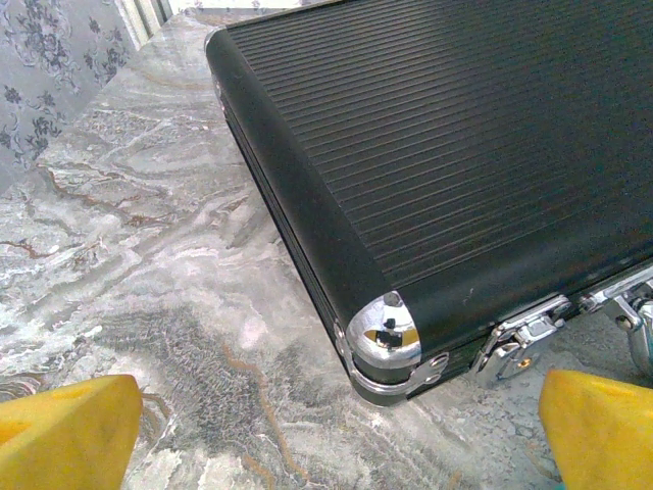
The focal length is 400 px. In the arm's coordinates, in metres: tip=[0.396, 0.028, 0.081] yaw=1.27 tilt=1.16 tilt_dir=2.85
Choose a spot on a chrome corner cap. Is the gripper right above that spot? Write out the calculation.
Chrome corner cap: pixel (387, 332)
Going straight down, the gripper lands at: (344, 461)
Error right in the image: about 0.014 m
Error up in the image: about 0.017 m
Image right, in the arm's axes = (cos(yaw), sin(yaw)) = (cos(1.27), sin(1.27)) = (0.296, 0.955)
Image up, in the arm's axes = (-sin(yaw), cos(yaw)) = (-0.955, 0.296)
Move = error right * image right + error up * image up = 0.014 * (0.296, 0.955) + 0.017 * (-0.955, 0.296) = (-0.012, 0.018) m
New position = tip + move = (0.396, 0.028) + (-0.012, 0.018) = (0.384, 0.046) m
Distance to move = sqrt((-0.012)^2 + 0.018^2) = 0.022 m
Lined up (within 0.02 m)? 0.022 >= 0.02, so no
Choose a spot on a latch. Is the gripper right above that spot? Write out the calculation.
Latch: pixel (519, 337)
Going straight down, the gripper lands at: (344, 461)
Error right in the image: about 0.054 m
Error up in the image: about 0.022 m
Image right, in the arm's axes = (cos(yaw), sin(yaw)) = (cos(1.27), sin(1.27)) = (0.296, 0.955)
Image up, in the arm's axes = (-sin(yaw), cos(yaw)) = (-0.955, 0.296)
Move = error right * image right + error up * image up = 0.054 * (0.296, 0.955) + 0.022 * (-0.955, 0.296) = (-0.005, 0.058) m
New position = tip + move = (0.396, 0.028) + (-0.005, 0.058) = (0.391, 0.086) m
Distance to move = sqrt((-0.005)^2 + 0.058^2) = 0.058 m
Lined up (within 0.02 m)? 0.058 >= 0.02, so no
